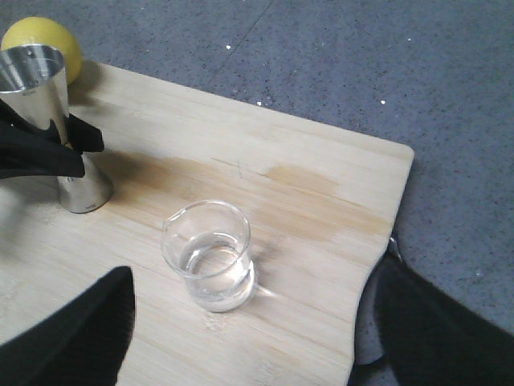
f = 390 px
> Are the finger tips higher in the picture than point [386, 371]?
Yes.
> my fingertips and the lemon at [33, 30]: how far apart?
341 millimetres.
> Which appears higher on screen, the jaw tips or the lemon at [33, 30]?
The lemon at [33, 30].
